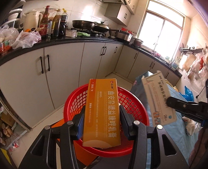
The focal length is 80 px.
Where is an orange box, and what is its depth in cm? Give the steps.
Position in the image: (102, 112)
Edge pixels: (84, 114), (119, 113)
Size in the image = √((119 - 84)² + (114 - 113)²) = 35 px
Physical size ≈ 4.5 cm
Depth = focal length · physical size / size in the image = 80 · 4.5 / 35 = 10.3 cm
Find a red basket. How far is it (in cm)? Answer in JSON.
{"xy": [135, 104], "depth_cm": 22.6}
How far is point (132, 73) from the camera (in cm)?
168.1
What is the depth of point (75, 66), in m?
0.728
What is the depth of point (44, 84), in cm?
50.4
